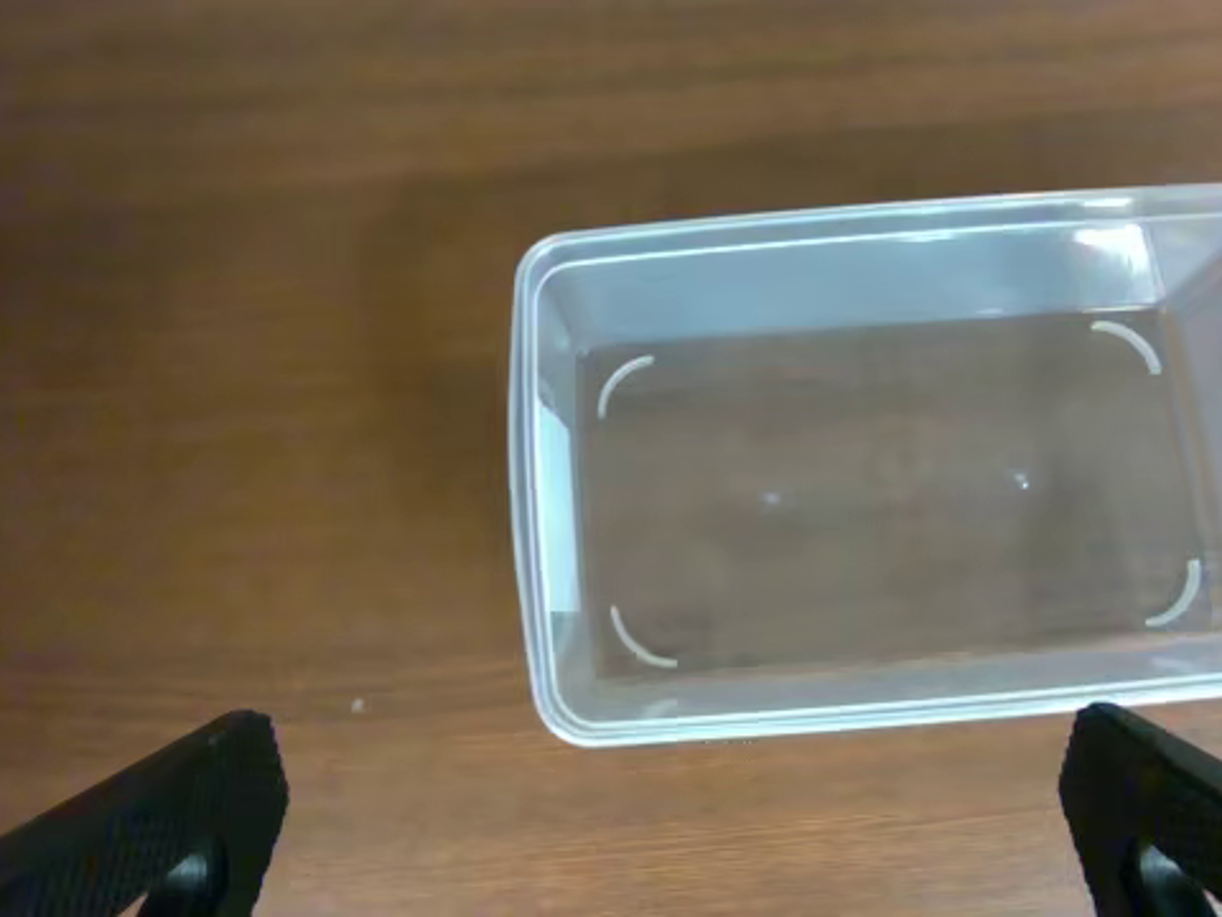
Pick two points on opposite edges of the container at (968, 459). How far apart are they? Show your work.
True span: about 18.8 cm
Opposite edges: (953, 199), (994, 717)
Span in the image = sqrt((994 - 953)^2 + (717 - 199)^2) = 520 px
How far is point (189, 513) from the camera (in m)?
0.390
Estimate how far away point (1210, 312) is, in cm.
37.6
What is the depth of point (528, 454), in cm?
29.3
